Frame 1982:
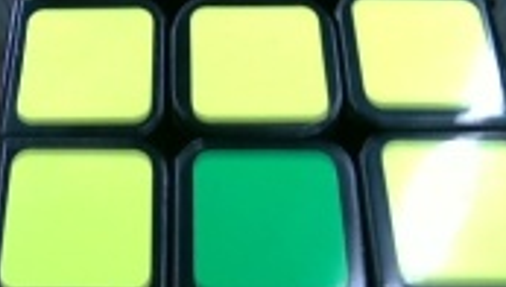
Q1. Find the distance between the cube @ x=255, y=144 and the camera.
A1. 7.3 centimeters.

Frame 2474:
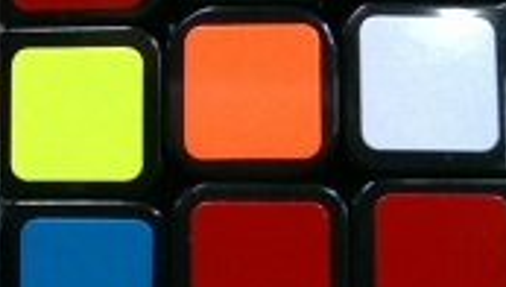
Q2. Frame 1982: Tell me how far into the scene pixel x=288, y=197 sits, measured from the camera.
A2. 7.1 centimeters.

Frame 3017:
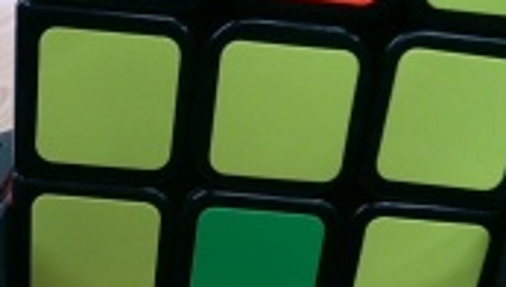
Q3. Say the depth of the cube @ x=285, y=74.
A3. 7.5 centimeters.

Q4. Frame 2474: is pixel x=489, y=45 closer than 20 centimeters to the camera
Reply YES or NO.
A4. YES.

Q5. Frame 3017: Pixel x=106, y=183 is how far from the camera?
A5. 7.7 centimeters.

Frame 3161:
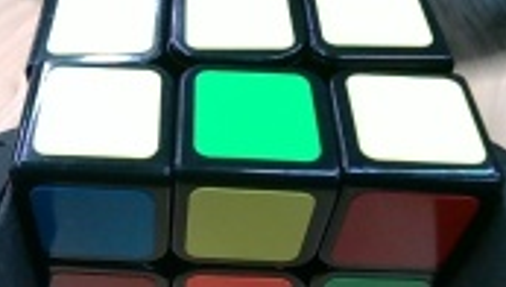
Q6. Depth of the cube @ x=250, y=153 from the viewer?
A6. 8.0 centimeters.

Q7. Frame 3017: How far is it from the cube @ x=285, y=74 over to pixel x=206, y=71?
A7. 0.9 centimeters.

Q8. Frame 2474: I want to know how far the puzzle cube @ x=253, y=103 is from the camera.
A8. 7.9 centimeters.

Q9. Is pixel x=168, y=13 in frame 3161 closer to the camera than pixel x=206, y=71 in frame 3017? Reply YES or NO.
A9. NO.

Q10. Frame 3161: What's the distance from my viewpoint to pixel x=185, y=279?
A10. 9.0 centimeters.

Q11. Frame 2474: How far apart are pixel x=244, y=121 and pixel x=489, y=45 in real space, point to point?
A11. 3.1 centimeters.

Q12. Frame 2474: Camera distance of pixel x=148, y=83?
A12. 7.8 centimeters.

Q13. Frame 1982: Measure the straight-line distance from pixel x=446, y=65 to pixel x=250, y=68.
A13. 2.3 centimeters.

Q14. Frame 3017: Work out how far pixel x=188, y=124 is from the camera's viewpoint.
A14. 7.6 centimeters.

